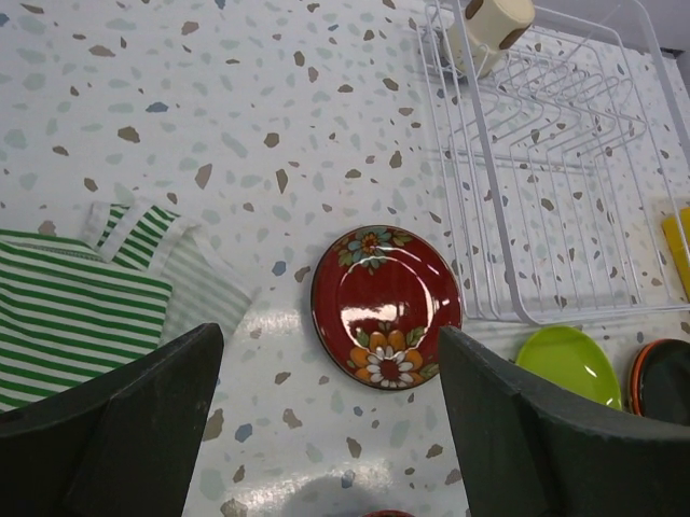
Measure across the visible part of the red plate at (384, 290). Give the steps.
Actual size ≈ 15.5 cm
Edge pixels: (351, 374), (417, 236)
Size in the image = √((417 - 351)² + (374 - 236)²) = 153 px
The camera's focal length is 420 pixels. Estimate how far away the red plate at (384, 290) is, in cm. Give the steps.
Depth = focal length · actual size / size in the image = 420 · 15.5 / 153 = 42.5 cm
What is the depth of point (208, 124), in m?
0.41
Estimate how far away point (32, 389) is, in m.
0.29
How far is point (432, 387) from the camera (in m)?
0.42
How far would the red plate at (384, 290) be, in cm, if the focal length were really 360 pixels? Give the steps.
Depth = focal length · actual size / size in the image = 360 · 15.5 / 153 = 36.5 cm
